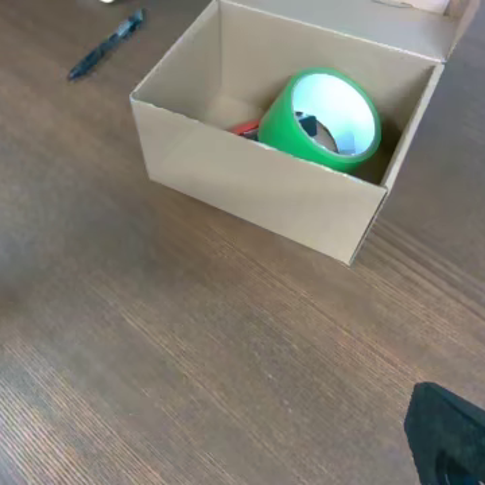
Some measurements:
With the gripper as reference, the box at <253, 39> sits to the right.
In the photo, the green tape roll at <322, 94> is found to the right of the gripper.
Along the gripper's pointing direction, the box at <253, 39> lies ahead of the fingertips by 36.8 centimeters.
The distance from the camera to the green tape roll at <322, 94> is 36.5 centimeters.
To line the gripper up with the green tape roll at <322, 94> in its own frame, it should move 10.0 centimeters to the right and 3.1 centimeters up.
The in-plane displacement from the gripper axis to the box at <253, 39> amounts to 4.6 centimeters to the right and 7.3 centimeters up.
